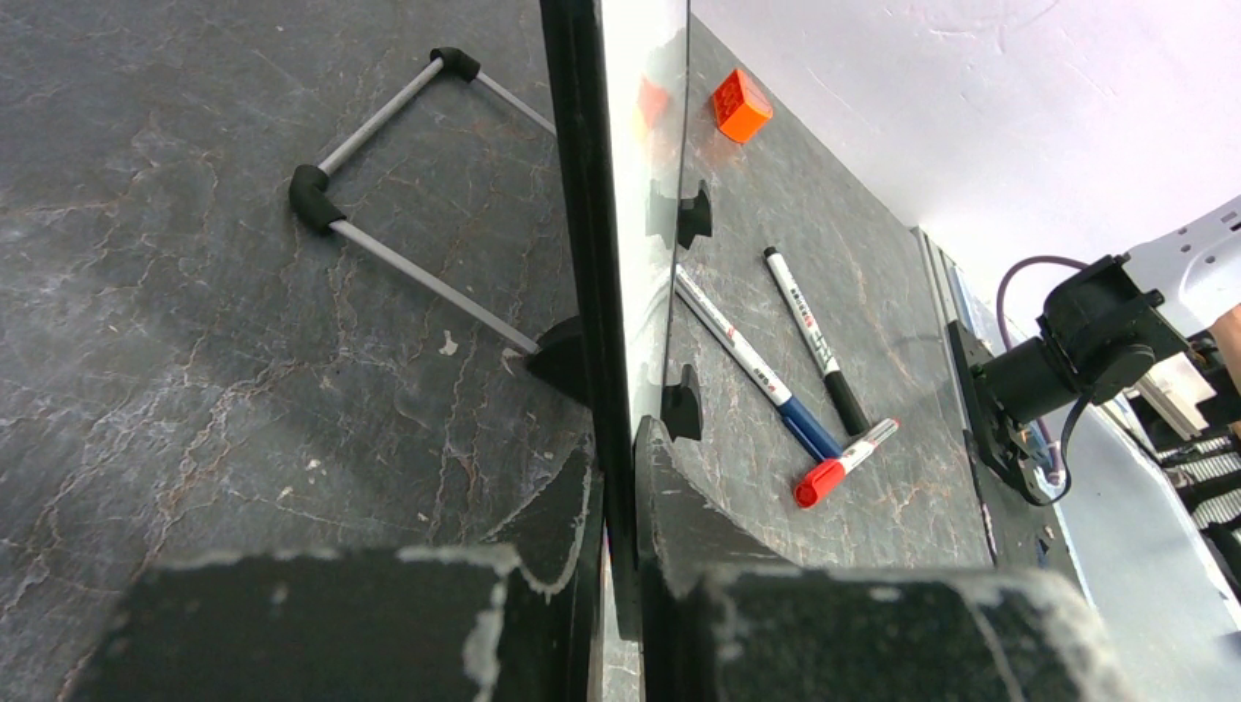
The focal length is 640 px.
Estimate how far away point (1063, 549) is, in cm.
49.3
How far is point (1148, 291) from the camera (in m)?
0.46
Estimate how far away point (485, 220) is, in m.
0.27
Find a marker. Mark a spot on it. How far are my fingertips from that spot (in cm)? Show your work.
Where the fingertips would meet: at (622, 432), depth ≈ 14.9 cm
Marker: at (846, 402), depth ≈ 38.2 cm
Ahead = object depth − fingertip depth = 38.2 − 14.9 = 23.3 cm
Right of the fingertips ≈ 13.2 cm
Down from the fingertips ≈ 1.1 cm
Total distance = √(ahead² + right² + down²) = √(23.3² + 13.2² + 1.1²) = 26.8 cm
